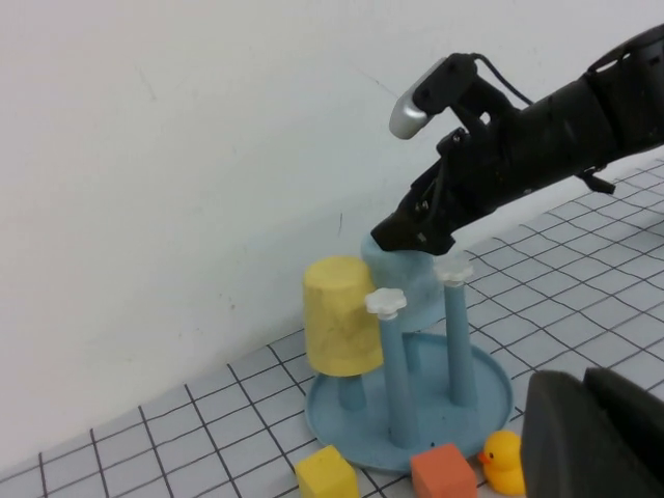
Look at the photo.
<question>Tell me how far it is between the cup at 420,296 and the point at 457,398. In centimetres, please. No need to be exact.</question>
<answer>10</answer>
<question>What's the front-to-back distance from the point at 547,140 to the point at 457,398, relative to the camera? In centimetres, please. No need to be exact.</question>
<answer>15</answer>
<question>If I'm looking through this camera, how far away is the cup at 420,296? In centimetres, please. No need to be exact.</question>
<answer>56</answer>
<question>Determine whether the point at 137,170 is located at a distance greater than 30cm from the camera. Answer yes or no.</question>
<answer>yes</answer>
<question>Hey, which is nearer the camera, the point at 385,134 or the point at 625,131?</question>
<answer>point at 625,131</answer>
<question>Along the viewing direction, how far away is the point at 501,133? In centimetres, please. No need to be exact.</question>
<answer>43</answer>
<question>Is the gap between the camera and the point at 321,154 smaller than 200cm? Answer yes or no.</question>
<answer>yes</answer>
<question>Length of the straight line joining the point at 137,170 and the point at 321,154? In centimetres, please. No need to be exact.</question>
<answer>19</answer>
